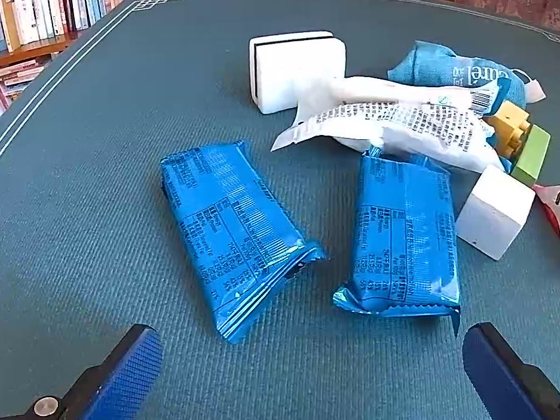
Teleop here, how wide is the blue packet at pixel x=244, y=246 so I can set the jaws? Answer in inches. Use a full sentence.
The width of the blue packet at pixel x=244, y=246 is 1.7 inches.
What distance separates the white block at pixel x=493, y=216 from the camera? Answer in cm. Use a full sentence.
The white block at pixel x=493, y=216 is at a depth of 15.8 centimetres.
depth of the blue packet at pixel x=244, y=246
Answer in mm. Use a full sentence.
The range from the camera to the blue packet at pixel x=244, y=246 is 141 millimetres.
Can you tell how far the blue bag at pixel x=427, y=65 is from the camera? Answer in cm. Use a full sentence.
The depth of the blue bag at pixel x=427, y=65 is 23.6 centimetres.
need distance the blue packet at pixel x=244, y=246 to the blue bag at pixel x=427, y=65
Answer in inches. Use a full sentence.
Measured point to point, the blue packet at pixel x=244, y=246 and the blue bag at pixel x=427, y=65 are 7.3 inches apart.
